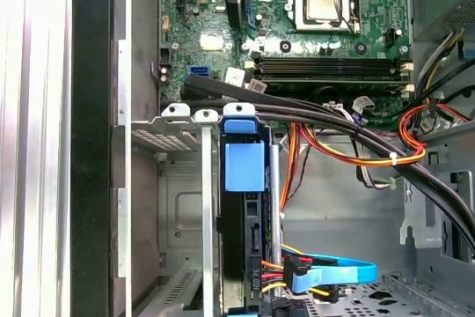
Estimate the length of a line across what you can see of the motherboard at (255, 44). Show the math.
Actual size ~ 24.3 cm
Opposite edges: (160, 44), (409, 44)
Size in pixels = 409 - 160 = 249 px
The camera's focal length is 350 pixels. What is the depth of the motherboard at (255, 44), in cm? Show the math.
Distance = focal length * actual size / size in pixels = 350 * 24.3 / 249 = 34.2 cm
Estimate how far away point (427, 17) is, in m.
0.328
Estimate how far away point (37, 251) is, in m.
0.331
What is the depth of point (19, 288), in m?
0.329
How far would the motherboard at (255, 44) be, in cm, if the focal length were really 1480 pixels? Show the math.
Distance = focal length * actual size / size in pixels = 1480 * 24.3 / 249 = 144.4 cm
